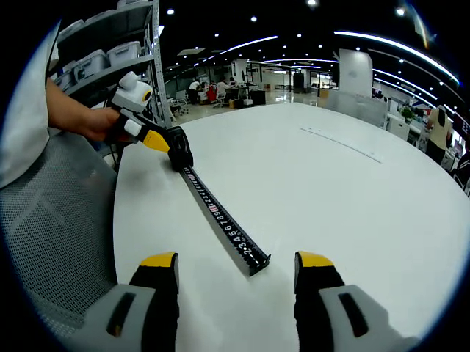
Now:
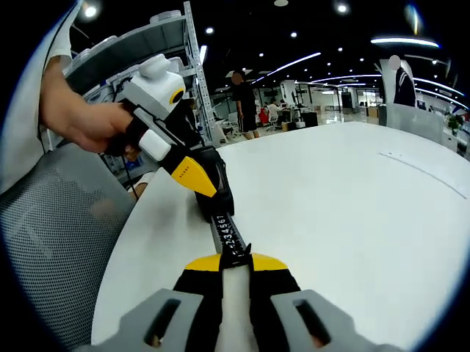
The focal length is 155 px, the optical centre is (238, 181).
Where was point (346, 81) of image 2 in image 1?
[300, 63]
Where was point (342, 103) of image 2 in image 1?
[293, 82]
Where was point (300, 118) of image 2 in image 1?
[248, 95]
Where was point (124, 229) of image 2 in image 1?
[117, 190]
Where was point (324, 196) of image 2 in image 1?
[248, 153]
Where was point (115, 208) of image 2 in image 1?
[105, 178]
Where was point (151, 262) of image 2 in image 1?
[148, 198]
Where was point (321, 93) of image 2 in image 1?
[272, 72]
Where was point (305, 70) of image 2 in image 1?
[259, 50]
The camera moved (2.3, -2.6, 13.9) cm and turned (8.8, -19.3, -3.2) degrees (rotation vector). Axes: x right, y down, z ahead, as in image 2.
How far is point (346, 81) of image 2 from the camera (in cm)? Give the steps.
In image 1: (300, 63)
Lens distortion: too large to triangulate
Estimated depth ≈ 409.2 cm
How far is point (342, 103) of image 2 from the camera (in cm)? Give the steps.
In image 1: (293, 82)
Lens distortion: too large to triangulate
Estimated depth ≈ 451.2 cm
